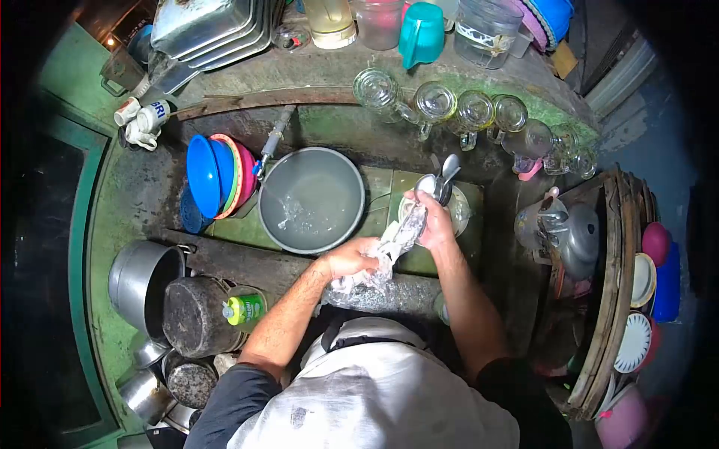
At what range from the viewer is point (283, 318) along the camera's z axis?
367 millimetres

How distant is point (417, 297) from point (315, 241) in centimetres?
37.8

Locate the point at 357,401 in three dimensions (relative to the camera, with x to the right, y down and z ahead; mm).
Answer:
(5, 187, 213)

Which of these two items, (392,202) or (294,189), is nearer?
(294,189)

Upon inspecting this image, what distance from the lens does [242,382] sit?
24.8cm

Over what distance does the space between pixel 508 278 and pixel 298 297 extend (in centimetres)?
64.6

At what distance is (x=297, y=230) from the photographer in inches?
30.33

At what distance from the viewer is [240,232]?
0.966m

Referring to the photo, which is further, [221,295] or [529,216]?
[221,295]

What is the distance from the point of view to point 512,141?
1.251ft

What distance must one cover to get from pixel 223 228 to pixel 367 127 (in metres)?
0.803

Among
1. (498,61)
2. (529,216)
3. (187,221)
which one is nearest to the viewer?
(498,61)

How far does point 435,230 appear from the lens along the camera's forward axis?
1.425ft

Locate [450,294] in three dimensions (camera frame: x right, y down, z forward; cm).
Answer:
(18.7, 11.0, 40.5)

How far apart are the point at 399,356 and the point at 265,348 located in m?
0.219

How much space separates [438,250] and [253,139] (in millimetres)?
759

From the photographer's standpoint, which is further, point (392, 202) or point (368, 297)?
point (392, 202)

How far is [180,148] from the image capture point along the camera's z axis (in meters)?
0.838

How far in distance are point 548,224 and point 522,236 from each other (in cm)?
9.7

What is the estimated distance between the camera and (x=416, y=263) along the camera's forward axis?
0.920 metres

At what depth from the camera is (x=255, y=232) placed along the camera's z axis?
0.960 m

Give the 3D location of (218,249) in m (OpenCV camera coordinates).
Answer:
(-0.496, 0.048, 0.743)

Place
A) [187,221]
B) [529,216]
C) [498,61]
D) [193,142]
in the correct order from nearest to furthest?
1. [498,61]
2. [529,216]
3. [193,142]
4. [187,221]
